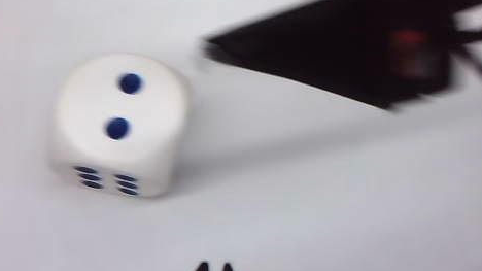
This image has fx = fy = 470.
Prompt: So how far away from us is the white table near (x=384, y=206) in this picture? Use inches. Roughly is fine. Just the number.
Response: 16

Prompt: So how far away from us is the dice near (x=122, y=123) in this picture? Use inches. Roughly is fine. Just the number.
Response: 12

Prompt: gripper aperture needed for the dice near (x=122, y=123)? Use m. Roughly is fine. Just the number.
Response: 0.08

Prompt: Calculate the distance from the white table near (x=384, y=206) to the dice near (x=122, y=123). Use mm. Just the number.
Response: 235

